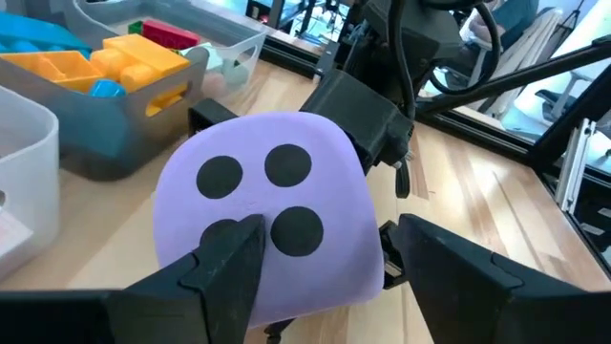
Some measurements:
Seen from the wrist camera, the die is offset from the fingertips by 21 millimetres left.
